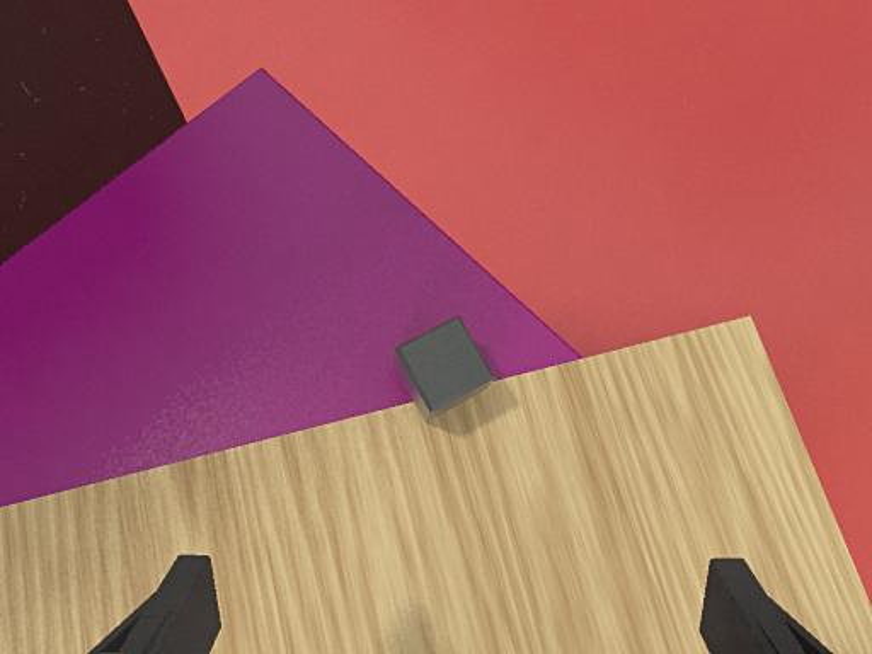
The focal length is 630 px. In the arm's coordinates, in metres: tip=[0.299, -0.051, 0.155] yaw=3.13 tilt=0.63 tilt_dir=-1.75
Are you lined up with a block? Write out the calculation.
Block: at (441, 368)
Going straight down, the gripper lands at: (424, 560)
Offset right in the picture ~ 0.004 m
Offset up in the picture ~ 0.065 m
Picture right, in the arm's axes = (cos(yaw), sin(yaw)) = (cos(3.13), sin(3.13)) = (-1.000, 0.012)
Picture up, in the arm's axes = (-sin(yaw), cos(yaw)) = (-0.012, -1.000)
Move = offset right * picture right + offset up * picture up = 0.004 * (-1.000, 0.012) + 0.065 * (-0.012, -1.000) = (-0.005, -0.065) m
Target = tip + move = (0.299, -0.051) + (-0.005, -0.065) = (0.294, -0.116) m
Length of the move = sqrt((-0.005)**2 + (-0.065)**2) = 0.065 m
Lined up (within 0.02 m)? 0.065 >= 0.02, so no
